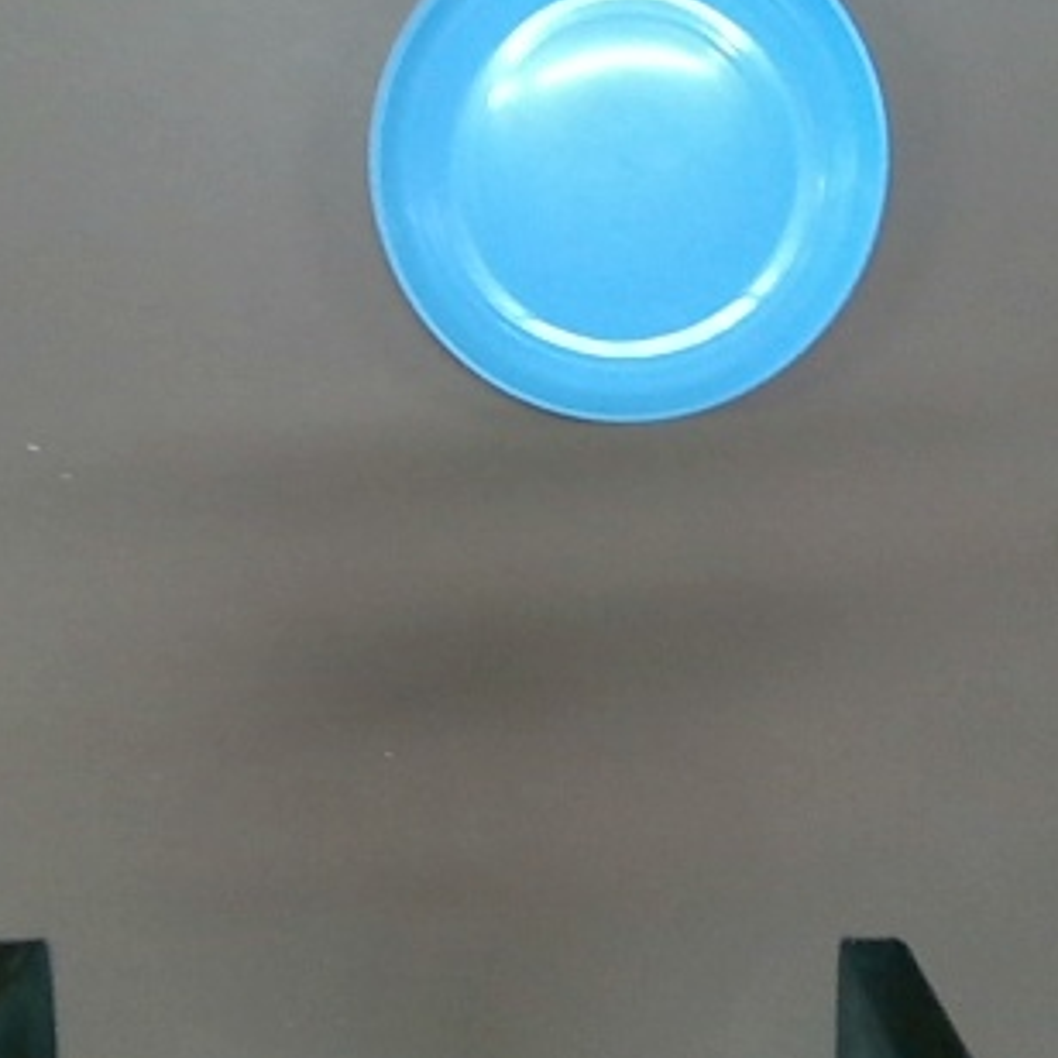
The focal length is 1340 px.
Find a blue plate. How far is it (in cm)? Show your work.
Location: (633, 121)
Edge pixels: (372, 159), (887, 159)
Span in the image = 887 - 372 = 515 px
True span ~ 19.6 cm
Depth = focal length * true span / span in the image = 1340 * 19.6 / 515 = 51.0 cm
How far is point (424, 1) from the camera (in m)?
0.513
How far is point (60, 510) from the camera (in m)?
0.560
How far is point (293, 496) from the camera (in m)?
0.559
